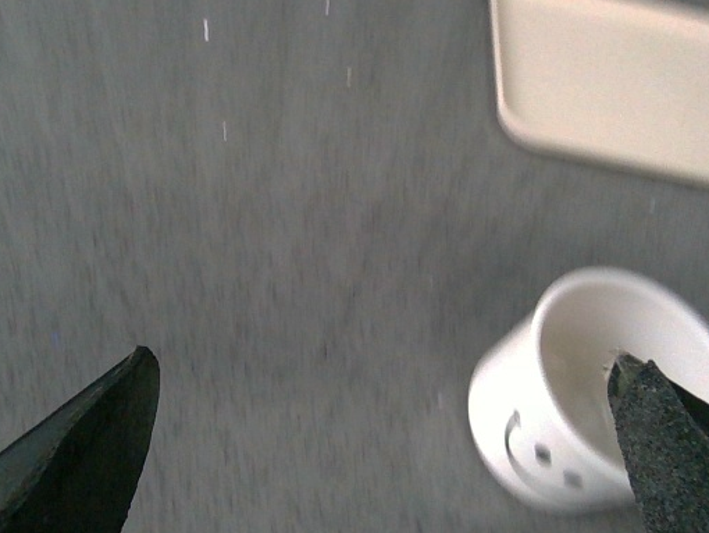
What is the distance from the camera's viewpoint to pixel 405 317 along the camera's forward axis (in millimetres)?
310

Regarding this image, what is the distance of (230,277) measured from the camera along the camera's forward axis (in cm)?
29.6

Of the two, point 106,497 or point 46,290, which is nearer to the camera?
point 106,497

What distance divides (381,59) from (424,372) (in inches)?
8.58

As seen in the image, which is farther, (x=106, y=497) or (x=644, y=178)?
(x=644, y=178)

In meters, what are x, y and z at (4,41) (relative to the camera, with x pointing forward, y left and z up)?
(0.326, 0.216, 0.139)

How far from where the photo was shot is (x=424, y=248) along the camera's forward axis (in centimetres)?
32.9

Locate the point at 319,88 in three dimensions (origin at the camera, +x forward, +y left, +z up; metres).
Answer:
(0.361, 0.023, 0.117)

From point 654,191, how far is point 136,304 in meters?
0.34

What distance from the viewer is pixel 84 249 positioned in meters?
0.28

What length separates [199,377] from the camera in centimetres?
27.0

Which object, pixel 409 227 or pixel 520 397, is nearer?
pixel 520 397

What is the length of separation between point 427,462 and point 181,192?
0.643ft

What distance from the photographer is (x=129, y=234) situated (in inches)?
11.52

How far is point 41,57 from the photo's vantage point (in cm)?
32.7

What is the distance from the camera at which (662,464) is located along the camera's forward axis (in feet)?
0.29

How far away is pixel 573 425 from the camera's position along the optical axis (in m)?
0.21

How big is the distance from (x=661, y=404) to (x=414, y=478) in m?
0.21

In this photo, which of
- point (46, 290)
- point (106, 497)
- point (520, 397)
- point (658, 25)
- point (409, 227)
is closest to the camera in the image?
point (106, 497)

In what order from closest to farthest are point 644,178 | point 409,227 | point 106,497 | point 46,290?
point 106,497 < point 46,290 < point 409,227 < point 644,178

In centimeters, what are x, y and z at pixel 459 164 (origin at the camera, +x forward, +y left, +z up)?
(35.9, -6.7, 6.5)

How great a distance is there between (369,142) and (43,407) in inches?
9.16

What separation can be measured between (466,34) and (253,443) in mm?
324
